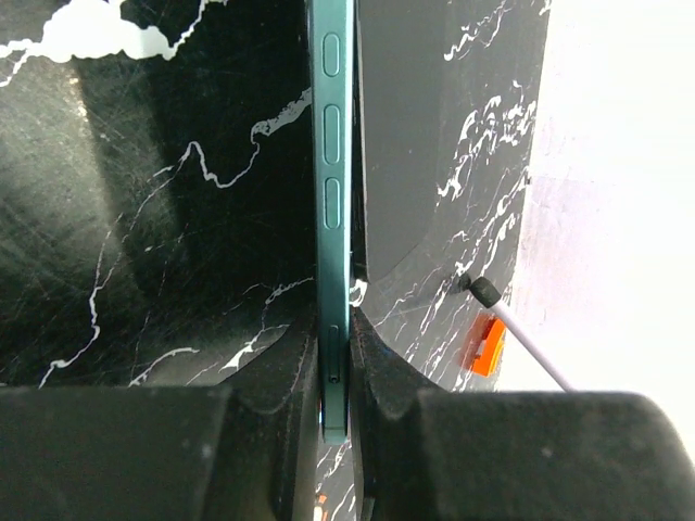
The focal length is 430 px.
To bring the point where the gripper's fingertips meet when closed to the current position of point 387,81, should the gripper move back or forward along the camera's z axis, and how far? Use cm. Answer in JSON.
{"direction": "forward", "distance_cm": 2.6}

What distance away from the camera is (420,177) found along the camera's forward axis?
0.226 meters

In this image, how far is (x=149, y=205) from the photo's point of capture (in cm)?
10.6

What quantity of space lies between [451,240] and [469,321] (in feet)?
0.471

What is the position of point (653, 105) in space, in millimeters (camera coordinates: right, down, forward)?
(281, -142, 377)

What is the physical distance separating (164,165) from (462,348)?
37.1cm

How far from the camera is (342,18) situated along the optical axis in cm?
7.9

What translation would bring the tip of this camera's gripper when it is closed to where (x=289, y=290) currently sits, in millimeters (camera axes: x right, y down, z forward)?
(-17, -8, 12)

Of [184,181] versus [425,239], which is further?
[425,239]

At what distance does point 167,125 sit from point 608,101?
428 mm

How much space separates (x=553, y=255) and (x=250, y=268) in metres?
0.480

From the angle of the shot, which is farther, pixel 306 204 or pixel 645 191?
pixel 645 191

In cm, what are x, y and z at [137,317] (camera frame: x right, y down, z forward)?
(-5.3, 1.4, 11.0)

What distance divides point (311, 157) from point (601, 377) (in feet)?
2.025

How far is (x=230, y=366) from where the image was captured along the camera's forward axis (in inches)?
5.73

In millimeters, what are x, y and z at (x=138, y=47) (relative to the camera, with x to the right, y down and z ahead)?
(-45, -48, 93)

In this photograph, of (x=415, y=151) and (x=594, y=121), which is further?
(x=594, y=121)

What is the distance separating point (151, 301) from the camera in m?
0.113

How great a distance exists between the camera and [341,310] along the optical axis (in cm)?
10.7

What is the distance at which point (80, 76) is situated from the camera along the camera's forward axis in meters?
0.086

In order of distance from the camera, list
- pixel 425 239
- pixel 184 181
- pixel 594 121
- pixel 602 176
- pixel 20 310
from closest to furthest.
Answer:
pixel 20 310 → pixel 184 181 → pixel 425 239 → pixel 594 121 → pixel 602 176

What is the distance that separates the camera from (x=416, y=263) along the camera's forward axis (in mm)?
261

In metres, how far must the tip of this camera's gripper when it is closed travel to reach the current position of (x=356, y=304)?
0.062

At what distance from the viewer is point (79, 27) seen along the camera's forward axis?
84 millimetres

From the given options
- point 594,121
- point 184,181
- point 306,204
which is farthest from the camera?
point 594,121

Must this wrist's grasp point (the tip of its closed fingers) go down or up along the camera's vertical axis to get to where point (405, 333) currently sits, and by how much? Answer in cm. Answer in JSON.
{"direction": "down", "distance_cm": 2.7}

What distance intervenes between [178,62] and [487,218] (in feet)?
1.040
